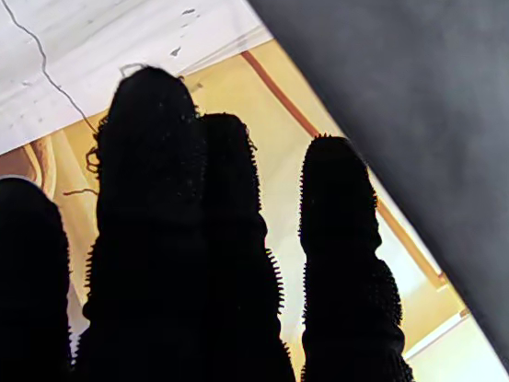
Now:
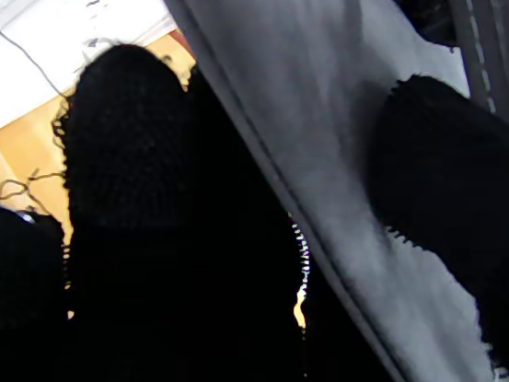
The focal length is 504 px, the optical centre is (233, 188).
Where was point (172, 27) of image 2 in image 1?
[246, 47]
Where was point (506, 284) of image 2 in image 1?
on the gripper
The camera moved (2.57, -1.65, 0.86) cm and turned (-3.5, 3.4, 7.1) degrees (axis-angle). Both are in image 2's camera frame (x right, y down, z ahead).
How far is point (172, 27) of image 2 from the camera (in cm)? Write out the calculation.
Same point in image 1: (246, 47)
Lens distortion: small
Without the rotation = (246, 47) rotated by (3.5, -3.4, -7.1) degrees = (196, 14)
Shift in x = 196 − 172 = 24 px
Pixels from centre = 196 − 233 = -37 px
Depth = (focal length × move right − pixels from centre × move ahead) ÷ shift = (504 × 2.57 − (-37) × 0.86) ÷ 24 = (1295.28 − (-31.82)) ÷ 24 = 1327.1 ÷ 24 = 55.3 cm
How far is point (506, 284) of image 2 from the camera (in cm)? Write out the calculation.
Same point in image 1: it moves with the camera, so can't triangulate
Depth ≈ 6.2 cm
